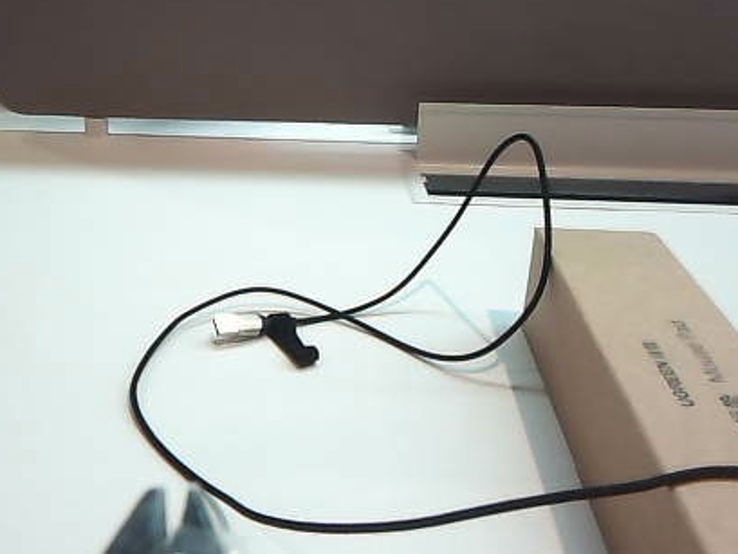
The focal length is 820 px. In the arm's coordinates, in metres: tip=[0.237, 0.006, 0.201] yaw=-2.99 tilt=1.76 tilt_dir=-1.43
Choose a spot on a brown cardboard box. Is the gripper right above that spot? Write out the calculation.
Brown cardboard box: pixel (679, 390)
Going straight down, the gripper lands: below the image
Gap right in the image ≈ 0.174 m
Gap up in the image ≈ 0.204 m
Image right, in the arm's axes = (cos(yaw), sin(yaw)) = (cos(-2.99), sin(-2.99)) = (-0.989, -0.151)
Image up, in the arm's axes = (-sin(yaw), cos(yaw)) = (0.151, -0.989)
Move = gap right × image right + gap up × image up = 0.174 × (-0.989, -0.151) + 0.204 × (0.151, -0.989) = (-0.141, -0.228) m
Target = tip + move = (0.237, 0.006) + (-0.141, -0.228) = (0.096, -0.222) m
Distance to move = √((-0.141)² + (-0.228)²) = 0.268 m
Lined up (within 0.02 m)? 0.268 ≥ 0.02, so no
